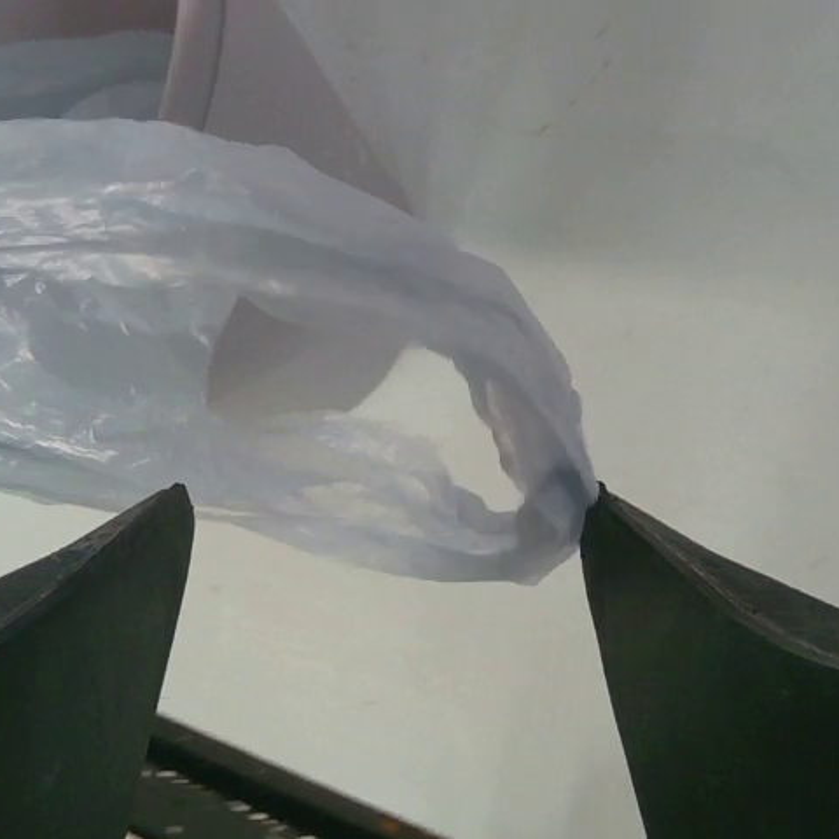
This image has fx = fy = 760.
What is the forward (approach-axis) distance from the jaw tips to the bag at pixel (81, 298)? (Unit: centimetres) Just the number.
Answer: 4.9
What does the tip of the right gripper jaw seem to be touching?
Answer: The looped end of a plastic bag
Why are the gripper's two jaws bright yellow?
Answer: They aren't yellow; both jaws are very dark, almost black.
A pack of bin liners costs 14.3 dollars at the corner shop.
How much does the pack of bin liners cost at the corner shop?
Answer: The pack of bin liners costs 14.3 dollars.
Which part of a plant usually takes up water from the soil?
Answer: The roots
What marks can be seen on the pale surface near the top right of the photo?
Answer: There are a few small brownish specks in a rough line.
Is the closest approach of the TCP's axis to the bag at pixel (81, 298) within 4 cm?
Answer: no
